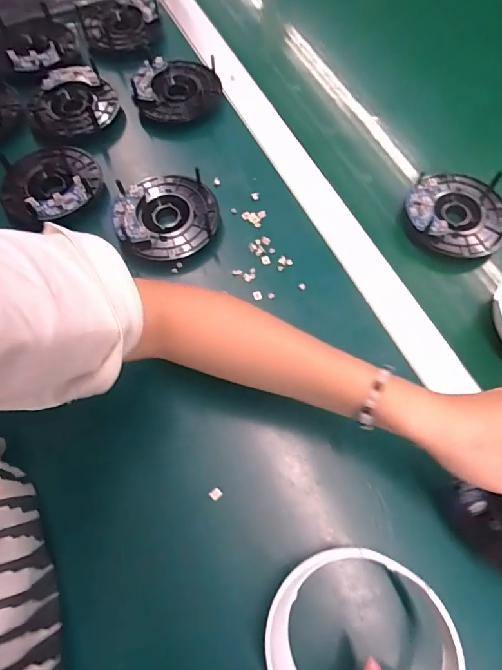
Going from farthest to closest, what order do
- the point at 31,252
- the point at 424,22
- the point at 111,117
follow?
the point at 424,22 > the point at 111,117 > the point at 31,252

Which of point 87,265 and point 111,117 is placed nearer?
point 87,265

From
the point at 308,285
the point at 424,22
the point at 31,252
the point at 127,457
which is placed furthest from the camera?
the point at 424,22

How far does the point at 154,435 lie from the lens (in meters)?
0.349

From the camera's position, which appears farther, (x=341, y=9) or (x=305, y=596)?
(x=341, y=9)

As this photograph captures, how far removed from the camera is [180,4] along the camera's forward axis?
617 millimetres

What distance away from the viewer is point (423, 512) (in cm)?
32.1

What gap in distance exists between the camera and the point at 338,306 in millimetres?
408

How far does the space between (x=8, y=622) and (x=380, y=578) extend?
24.4 cm

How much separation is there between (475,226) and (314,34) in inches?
35.68

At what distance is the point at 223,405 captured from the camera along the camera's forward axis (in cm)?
35.7

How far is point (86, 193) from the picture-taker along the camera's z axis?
17.38 inches

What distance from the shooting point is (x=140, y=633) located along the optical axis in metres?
0.314

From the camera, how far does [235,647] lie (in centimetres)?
30.5

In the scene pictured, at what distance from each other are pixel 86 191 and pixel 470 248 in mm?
382

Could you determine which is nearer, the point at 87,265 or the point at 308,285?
the point at 87,265

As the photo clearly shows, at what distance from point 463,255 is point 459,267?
0.091ft

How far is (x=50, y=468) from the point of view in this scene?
329 millimetres

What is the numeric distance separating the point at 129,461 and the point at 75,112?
1.310ft

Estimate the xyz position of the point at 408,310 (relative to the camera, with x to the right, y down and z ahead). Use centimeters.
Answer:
(14.8, -2.2, 40.9)

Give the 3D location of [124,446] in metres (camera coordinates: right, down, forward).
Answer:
(-0.100, 0.089, 0.343)

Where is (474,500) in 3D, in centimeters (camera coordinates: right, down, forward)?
(15.0, 11.2, 28.6)

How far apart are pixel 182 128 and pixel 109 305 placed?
12.99 inches
